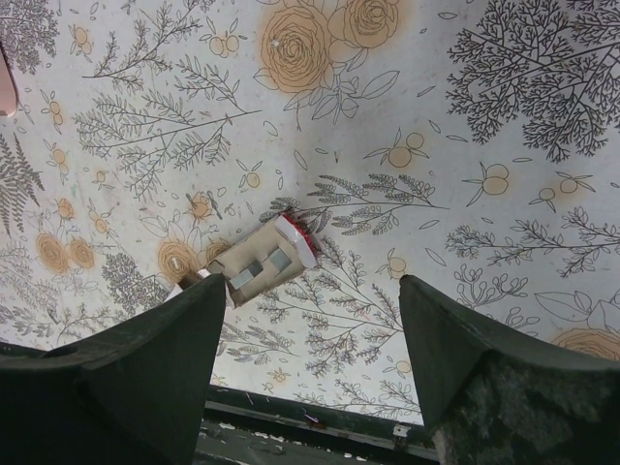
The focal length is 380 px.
the spot at (298, 103) camera range: 20.4cm
closer to viewer the spot at (345, 236) vs the spot at (96, 153): the spot at (345, 236)
the spot at (460, 401) camera distance: 8.7cm
distance camera to the spot at (21, 398): 4.9cm
